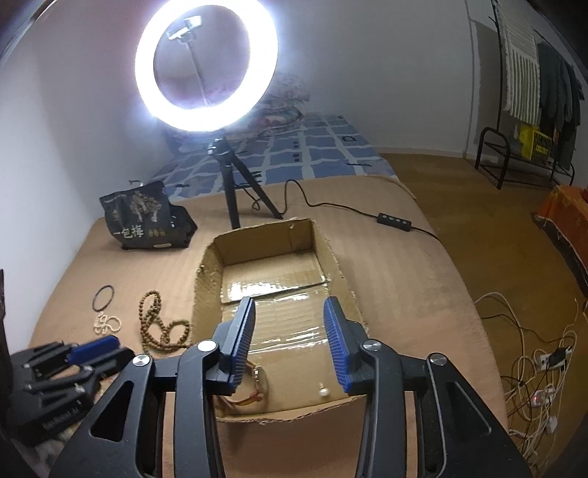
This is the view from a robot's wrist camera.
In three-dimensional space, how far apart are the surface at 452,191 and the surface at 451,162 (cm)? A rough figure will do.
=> From the surface at 452,191 to the surface at 451,162 it is 52 cm.
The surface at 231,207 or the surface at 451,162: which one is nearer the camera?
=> Depth-wise, of the surface at 231,207 and the surface at 451,162, the nearer is the surface at 231,207.
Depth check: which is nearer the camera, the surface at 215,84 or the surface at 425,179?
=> Of the surface at 215,84 and the surface at 425,179, the shallower in depth is the surface at 215,84.
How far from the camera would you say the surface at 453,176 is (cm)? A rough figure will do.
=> The camera sees the surface at 453,176 at a depth of 121 cm.
